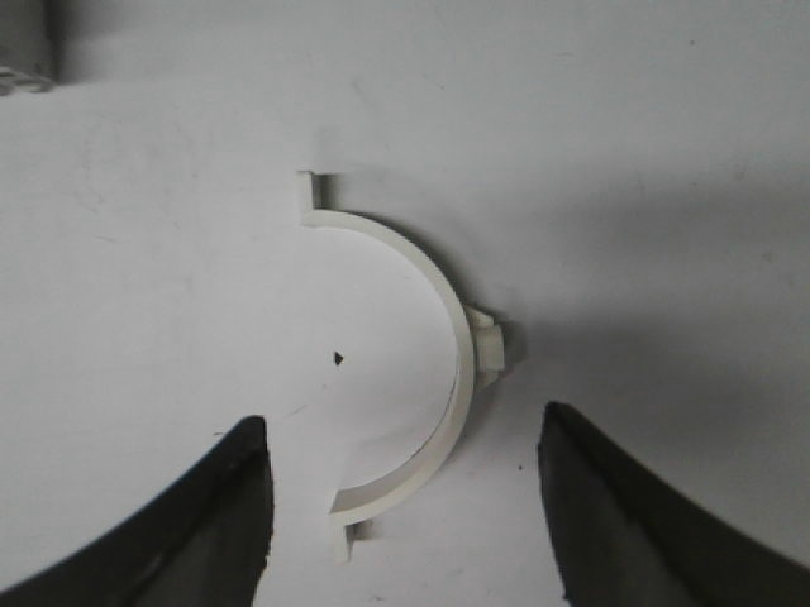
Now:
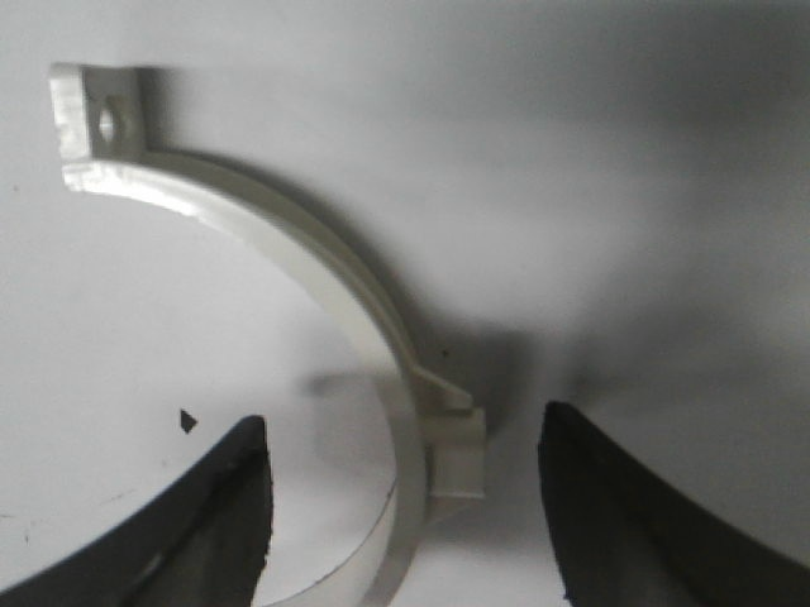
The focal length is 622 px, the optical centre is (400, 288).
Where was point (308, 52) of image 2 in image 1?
[399, 162]
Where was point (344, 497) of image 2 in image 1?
[427, 398]
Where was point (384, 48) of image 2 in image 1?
[434, 158]
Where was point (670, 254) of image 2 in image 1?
[583, 245]
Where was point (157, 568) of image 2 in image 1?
on the gripper
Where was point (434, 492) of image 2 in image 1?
[478, 369]
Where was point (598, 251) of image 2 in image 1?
[547, 246]
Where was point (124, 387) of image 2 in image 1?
[305, 341]
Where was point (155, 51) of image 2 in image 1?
[328, 167]
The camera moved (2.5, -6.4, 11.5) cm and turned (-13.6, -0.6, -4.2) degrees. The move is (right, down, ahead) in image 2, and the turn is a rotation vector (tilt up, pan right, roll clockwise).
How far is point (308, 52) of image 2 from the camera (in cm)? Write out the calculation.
Same point in image 1: (399, 162)
Lens distortion: small
With the camera's turn undone = (399, 162) rotated by (13.6, 0.6, 4.2) degrees = (421, -2)
Parallax in x = 421 − 308 = 113 px
Pixels from centre = 421 − 400 = 21 px
Depth = (focal length × move right − pixels from centre × move ahead) / parallax = (622 × 2.5 − 21 × 11.5) / 113 = (1555 − 241.5) / 113 = 1313.5 / 113 = 11.6 cm
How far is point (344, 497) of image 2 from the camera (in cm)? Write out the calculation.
Same point in image 1: (427, 398)
Lens distortion: small
With the camera's turn undone = (427, 398) rotated by (13.6, 0.6, 4.2) degrees = (431, 251)
Parallax in y = 251 − 497 = -246 px
Pixels from centre = 251 − 288 = -37 px
Depth = (focal length × move down − pixels from centre × move ahead) / parallax = (622 × (-6.4) − (-37) × 11.5) / (-246) = (-3980.8 − (-425.5)) / (-246) = -3555.3 / (-246) = 14.5 cm
